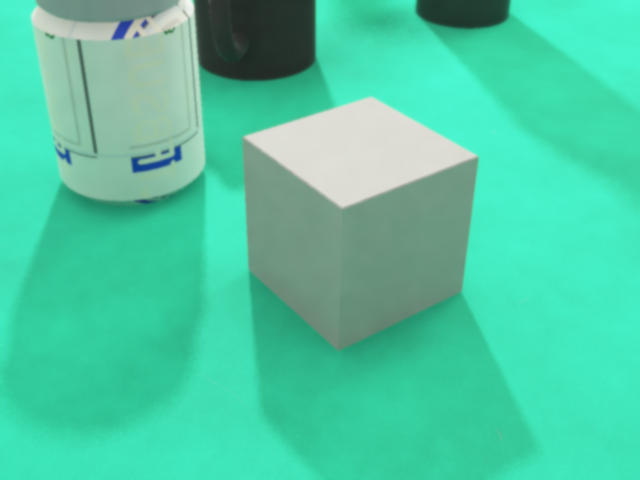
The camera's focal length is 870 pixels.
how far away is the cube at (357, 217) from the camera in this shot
The camera is 26.3 centimeters from the cube at (357, 217).

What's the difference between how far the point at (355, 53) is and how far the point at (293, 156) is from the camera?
by 21.9 centimeters

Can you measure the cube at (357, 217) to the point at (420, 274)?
Around 4.4 centimeters, point to point.

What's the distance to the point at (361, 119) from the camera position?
About 30.6 centimeters from the camera.

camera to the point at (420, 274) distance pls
It's roughly 29.6 centimeters from the lens.

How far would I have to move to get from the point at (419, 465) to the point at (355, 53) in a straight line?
That's roughly 30.7 centimeters.

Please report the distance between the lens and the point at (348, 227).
26.3 centimeters.

